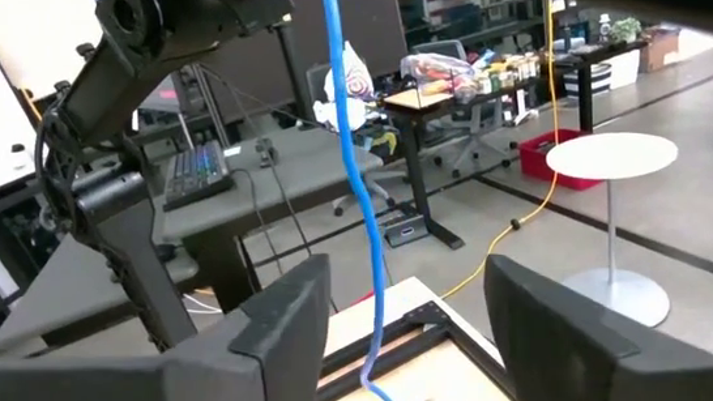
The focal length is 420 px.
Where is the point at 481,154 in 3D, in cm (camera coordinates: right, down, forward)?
(100.7, -36.8, 335.8)

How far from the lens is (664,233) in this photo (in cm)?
196.7

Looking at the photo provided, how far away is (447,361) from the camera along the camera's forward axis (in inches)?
24.52

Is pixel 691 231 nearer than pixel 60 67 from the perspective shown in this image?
Yes

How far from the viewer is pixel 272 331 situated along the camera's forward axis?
0.218 feet

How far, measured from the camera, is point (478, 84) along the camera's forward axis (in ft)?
6.91

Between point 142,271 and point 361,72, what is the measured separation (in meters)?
2.66

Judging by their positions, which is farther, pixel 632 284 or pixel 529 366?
pixel 632 284

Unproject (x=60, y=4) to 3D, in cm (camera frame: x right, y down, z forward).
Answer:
(-171.5, -113.8, 248.0)

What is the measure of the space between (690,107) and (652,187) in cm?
143.2

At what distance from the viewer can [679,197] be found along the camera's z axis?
2193mm

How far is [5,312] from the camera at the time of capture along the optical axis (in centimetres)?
246.0

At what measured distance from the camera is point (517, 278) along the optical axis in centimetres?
8.7

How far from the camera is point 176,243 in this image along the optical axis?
2.651ft

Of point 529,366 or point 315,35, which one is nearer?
point 529,366

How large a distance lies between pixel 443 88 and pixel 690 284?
4.547ft

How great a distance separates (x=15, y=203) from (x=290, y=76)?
6.836 feet

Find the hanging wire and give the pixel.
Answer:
[378, 263]
